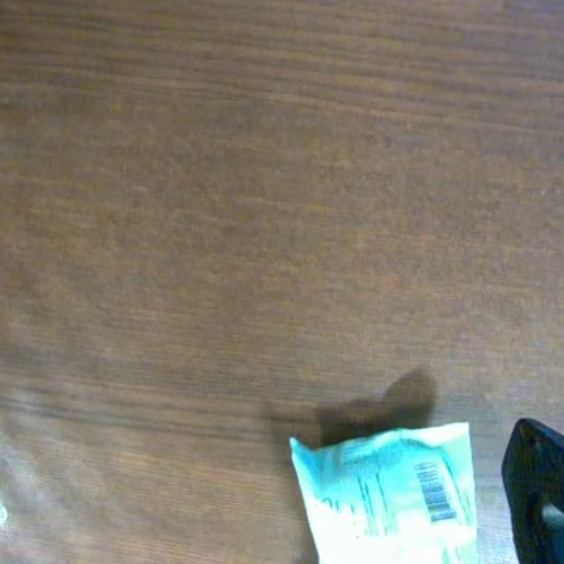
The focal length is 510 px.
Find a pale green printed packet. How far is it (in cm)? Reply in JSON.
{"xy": [384, 483], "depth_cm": 21.5}
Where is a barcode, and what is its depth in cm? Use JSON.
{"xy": [433, 486], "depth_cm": 21.3}
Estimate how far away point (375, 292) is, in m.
0.239
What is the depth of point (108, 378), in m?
0.255
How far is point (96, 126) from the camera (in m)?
0.247
